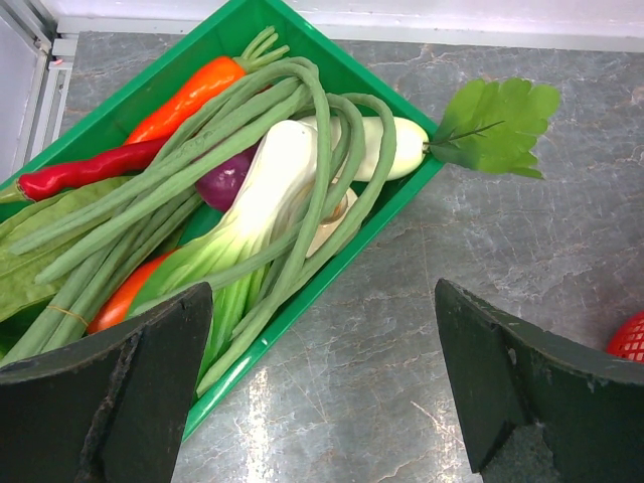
Operator: what's the side-to-side gap from the fingers to the red basket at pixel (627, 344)
Robot: right 9.9 inches
Operator: From the tips of the fingers, how far forward along the approach axis is the red basket?
Robot: 2.5 inches
Operator: Which would be closer to the fingertips, the red chili at pixel (32, 186) or the vegetable tray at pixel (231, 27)?
Robot: the red chili
Operator: Identify whether the green leaf at pixel (493, 123) is left or right of the gripper in the image.
Robot: right
